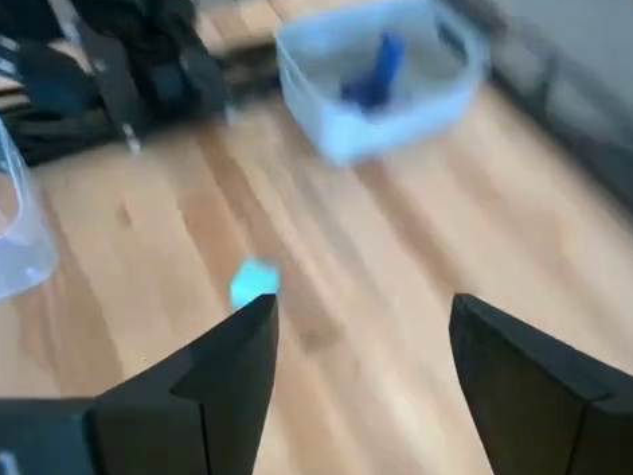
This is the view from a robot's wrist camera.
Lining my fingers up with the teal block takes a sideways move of 6.5cm left.
